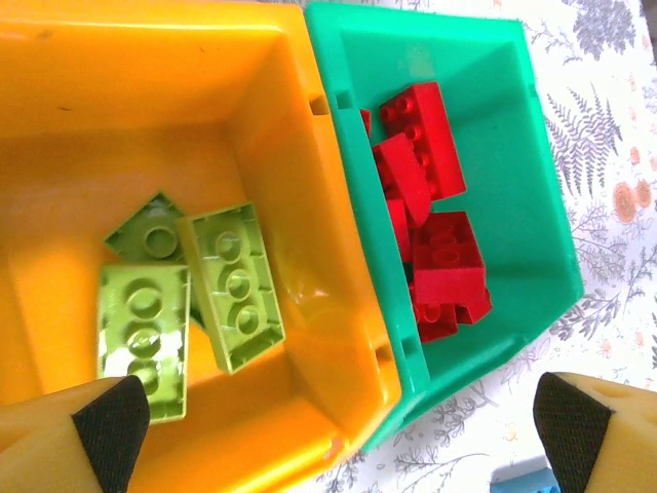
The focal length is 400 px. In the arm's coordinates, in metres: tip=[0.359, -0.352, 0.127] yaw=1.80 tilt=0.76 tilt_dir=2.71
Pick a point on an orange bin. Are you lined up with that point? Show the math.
Orange bin: pixel (299, 123)
Going straight down, the gripper lands at: (237, 353)
Error right in the picture: about 0.008 m
Error up in the picture: about 0.083 m
Picture right, in the arm's axes = (cos(yaw), sin(yaw)) = (cos(1.80), sin(1.80)) = (-0.227, 0.974)
Picture up, in the arm's axes = (-sin(yaw), cos(yaw)) = (-0.974, -0.227)
Move = error right * picture right + error up * picture up = 0.008 * (-0.227, 0.974) + 0.083 * (-0.974, -0.227) = (-0.083, -0.011) m
New position = tip + move = (0.359, -0.352) + (-0.083, -0.011) = (0.276, -0.363) m
Length of the move = sqrt((-0.083)^2 + (-0.011)^2) = 0.084 m
Lined up (within 0.02 m)? 0.084 >= 0.02, so no
